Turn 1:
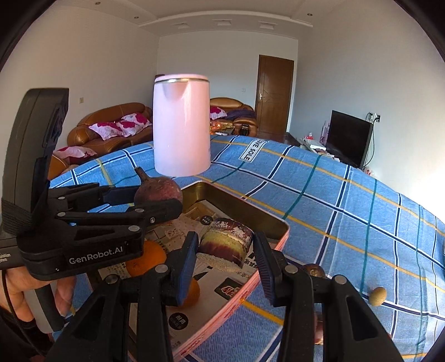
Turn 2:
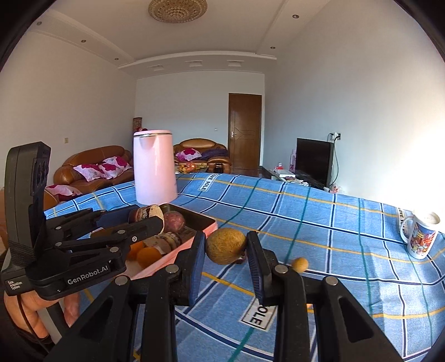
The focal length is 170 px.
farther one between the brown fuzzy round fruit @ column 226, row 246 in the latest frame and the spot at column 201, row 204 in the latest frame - The spot at column 201, row 204 in the latest frame
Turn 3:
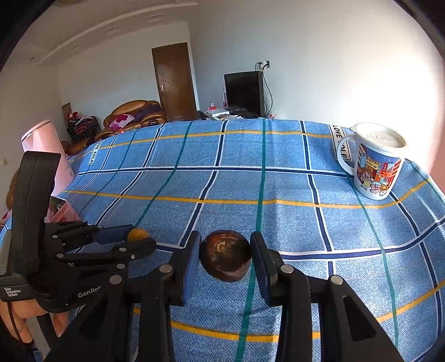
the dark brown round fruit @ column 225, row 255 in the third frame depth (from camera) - 10.9 cm
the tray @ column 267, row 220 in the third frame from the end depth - 20.3 cm
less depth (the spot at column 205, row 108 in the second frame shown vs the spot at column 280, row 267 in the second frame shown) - The spot at column 280, row 267 in the second frame shown
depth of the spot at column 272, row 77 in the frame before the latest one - 318.8 cm
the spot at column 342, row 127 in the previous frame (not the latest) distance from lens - 132.2 cm
